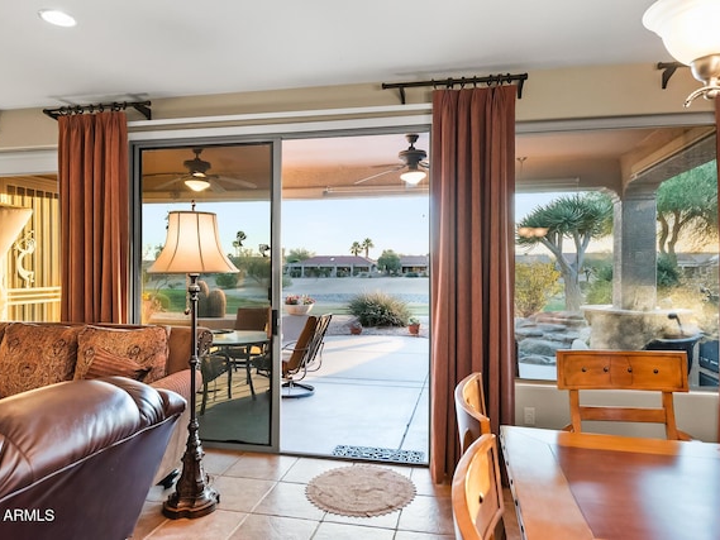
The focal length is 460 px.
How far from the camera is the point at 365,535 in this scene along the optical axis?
2.24 metres

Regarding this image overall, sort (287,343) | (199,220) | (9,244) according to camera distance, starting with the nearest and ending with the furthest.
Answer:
(199,220)
(9,244)
(287,343)

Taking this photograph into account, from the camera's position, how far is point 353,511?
2.46 meters

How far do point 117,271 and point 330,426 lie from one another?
2.04m

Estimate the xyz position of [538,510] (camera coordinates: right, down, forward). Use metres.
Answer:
(0.41, 0.56, 1.07)

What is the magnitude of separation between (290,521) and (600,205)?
2606mm

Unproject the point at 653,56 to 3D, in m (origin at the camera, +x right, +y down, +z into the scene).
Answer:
(1.69, -1.23, 2.64)

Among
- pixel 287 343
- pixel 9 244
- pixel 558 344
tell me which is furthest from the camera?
pixel 287 343

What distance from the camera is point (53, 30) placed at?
2.45 metres

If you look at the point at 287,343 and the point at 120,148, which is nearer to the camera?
the point at 120,148

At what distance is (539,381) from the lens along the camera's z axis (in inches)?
116

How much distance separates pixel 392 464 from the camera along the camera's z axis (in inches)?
120

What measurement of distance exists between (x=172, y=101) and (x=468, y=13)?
7.25ft

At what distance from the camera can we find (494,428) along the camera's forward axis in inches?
109

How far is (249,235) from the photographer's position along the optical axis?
3.41 metres

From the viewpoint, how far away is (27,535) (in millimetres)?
1092

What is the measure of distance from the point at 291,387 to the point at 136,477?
12.3 ft

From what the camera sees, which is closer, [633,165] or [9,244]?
[633,165]

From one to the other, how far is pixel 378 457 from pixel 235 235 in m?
1.87

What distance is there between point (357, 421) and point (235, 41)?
3021 millimetres

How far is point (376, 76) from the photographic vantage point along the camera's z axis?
298 centimetres

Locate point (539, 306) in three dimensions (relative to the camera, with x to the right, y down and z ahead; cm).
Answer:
(119, 24, 306)
